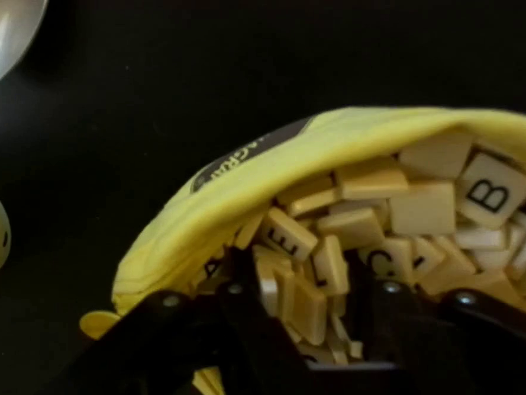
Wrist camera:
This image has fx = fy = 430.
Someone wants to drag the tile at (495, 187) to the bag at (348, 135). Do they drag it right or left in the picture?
left
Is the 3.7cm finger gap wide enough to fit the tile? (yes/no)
yes
